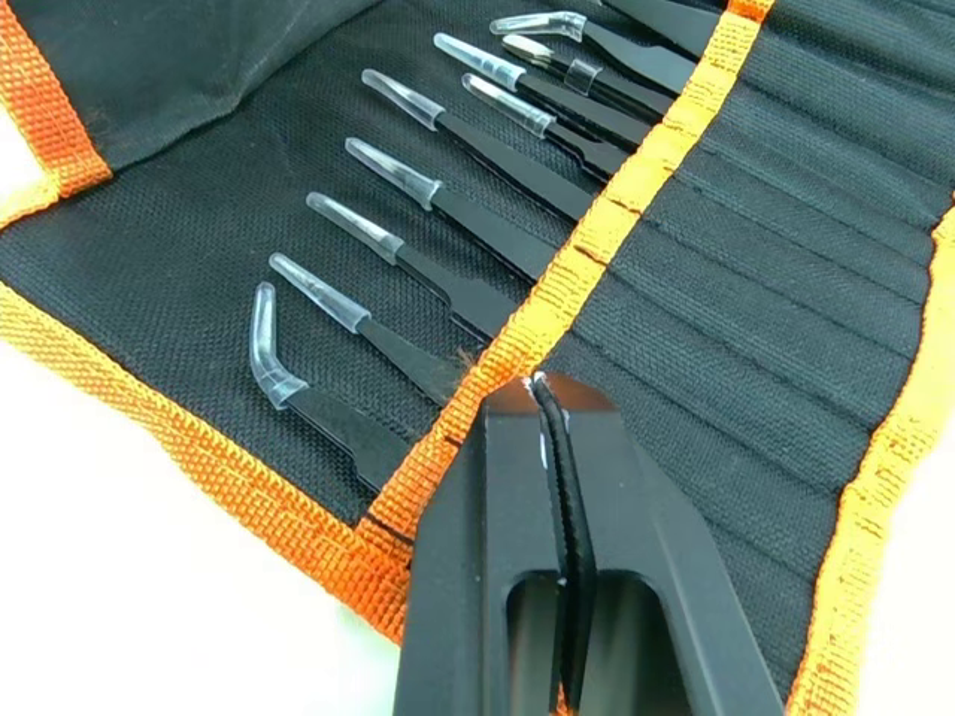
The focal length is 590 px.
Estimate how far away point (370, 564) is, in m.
0.092
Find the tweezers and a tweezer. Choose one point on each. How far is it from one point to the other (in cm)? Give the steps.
Tweezers: pixel (599, 157), depth ≈ 12.9 cm
Tweezer: pixel (528, 178), depth ≈ 12.7 cm
Difference across the image ≈ 1.7 cm
Depth difference = 12.9 − 12.7 = 0.2 cm
Straight-line distance = √(difference across the image² + depth difference²) = √(1.7² + 0.2²) = 1.7 cm
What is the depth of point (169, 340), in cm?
10.6
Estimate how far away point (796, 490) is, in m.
0.100
